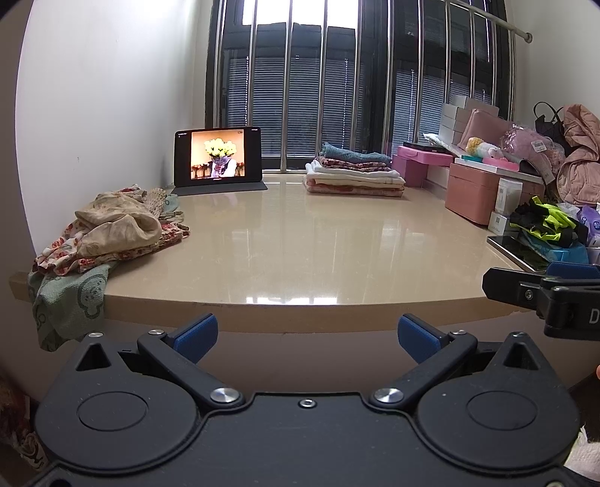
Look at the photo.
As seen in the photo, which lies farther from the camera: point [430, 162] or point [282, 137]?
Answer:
point [282, 137]
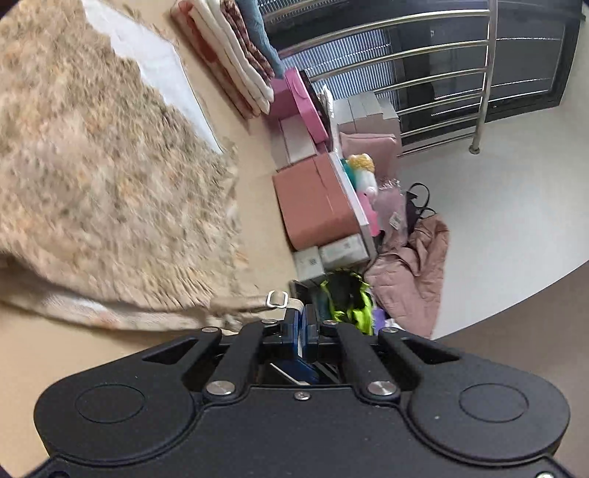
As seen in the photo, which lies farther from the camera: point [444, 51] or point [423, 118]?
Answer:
point [423, 118]
